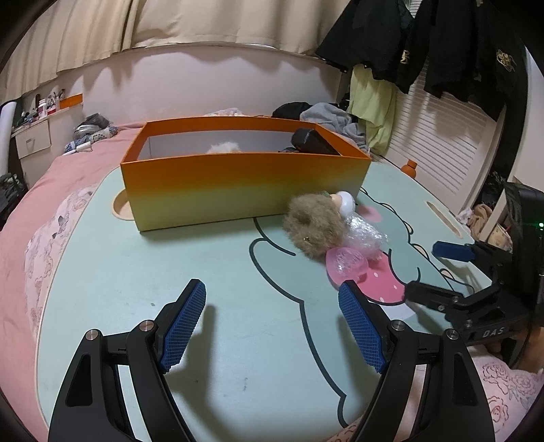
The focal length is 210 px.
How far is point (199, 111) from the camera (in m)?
1.18
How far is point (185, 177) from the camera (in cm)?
14.5
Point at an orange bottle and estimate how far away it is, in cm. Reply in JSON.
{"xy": [408, 168], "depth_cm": 68.7}
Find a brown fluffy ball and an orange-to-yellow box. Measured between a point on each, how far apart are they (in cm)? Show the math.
Brown fluffy ball: pixel (314, 226), depth ≈ 16.1 cm
Orange-to-yellow box: pixel (176, 184), depth ≈ 14.7 cm
Offset across the image ≈ 11.1 cm
Depth offset = 16.1 - 14.7 = 1.4 cm
Distance = √(offset across the image² + depth offset²) = √(11.1² + 1.4²) = 11.2 cm
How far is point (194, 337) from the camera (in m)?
0.11
